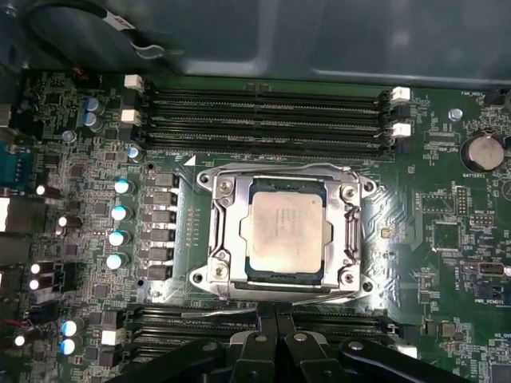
<question>I'd like to know the distance between the silver cpu cover at pixel (222,227) and the coin battery at pixel (485,151). Answer in cm. No need to be exact. Say it as you would aloud.</question>
<answer>sixteen centimetres</answer>
<question>What's the depth of the coin battery in this frame, in cm? No need to be exact. Say it as you would aloud.</question>
<answer>eighteen centimetres</answer>
<question>How far away from the viewer does the silver cpu cover sit, in cm? No need to be exact. Say it as you would aloud.</question>
<answer>seventeen centimetres</answer>
<question>Exceeds 6 centimetres in width: the coin battery?</question>
<answer>no</answer>
